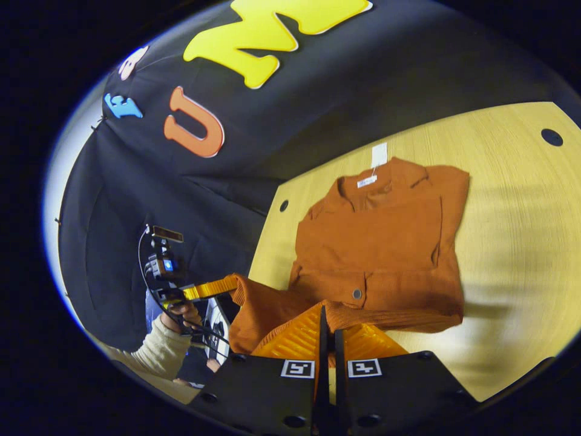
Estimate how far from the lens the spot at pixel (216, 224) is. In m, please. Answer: 1.042 meters
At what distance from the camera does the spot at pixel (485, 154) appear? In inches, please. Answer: 7.9 inches
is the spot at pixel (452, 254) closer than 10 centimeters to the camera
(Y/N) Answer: N
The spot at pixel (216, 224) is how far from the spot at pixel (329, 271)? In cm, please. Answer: 81.7 centimeters
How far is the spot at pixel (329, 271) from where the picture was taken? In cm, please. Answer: 40.1 centimeters
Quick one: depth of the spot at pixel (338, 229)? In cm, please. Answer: 42.3 centimeters
